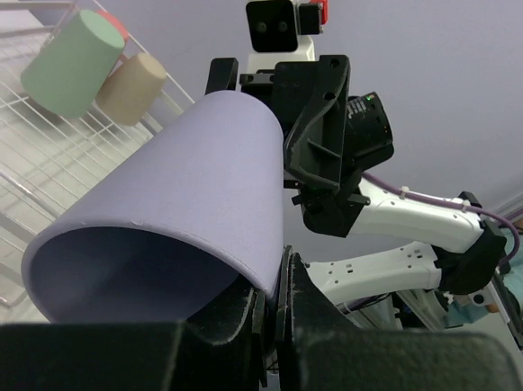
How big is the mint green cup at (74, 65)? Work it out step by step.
Actual size: about 14.3 cm
Opposite edges: (43, 106), (109, 23)
Apparent size = sqrt((109 - 43)^2 + (106 - 23)^2) = 106 px
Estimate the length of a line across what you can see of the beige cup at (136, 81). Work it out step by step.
Actual size: about 11.8 cm
Opposite edges: (110, 116), (154, 59)
Apparent size = sqrt((154 - 110)^2 + (116 - 59)^2) = 72 px
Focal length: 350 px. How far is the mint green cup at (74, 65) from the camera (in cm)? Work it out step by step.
Depth = focal length * actual size / apparent size = 350 * 14.3 / 106 = 47.2 cm
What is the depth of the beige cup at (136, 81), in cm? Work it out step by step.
Depth = focal length * actual size / apparent size = 350 * 11.8 / 72 = 57.4 cm
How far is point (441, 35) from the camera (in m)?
0.629
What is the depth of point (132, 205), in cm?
10.0
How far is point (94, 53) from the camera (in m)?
0.444
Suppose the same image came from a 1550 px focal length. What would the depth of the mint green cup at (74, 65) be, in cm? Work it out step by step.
Depth = focal length * actual size / apparent size = 1550 * 14.3 / 106 = 209.1 cm
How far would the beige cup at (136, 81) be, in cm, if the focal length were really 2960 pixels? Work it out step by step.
Depth = focal length * actual size / apparent size = 2960 * 11.8 / 72 = 485.1 cm
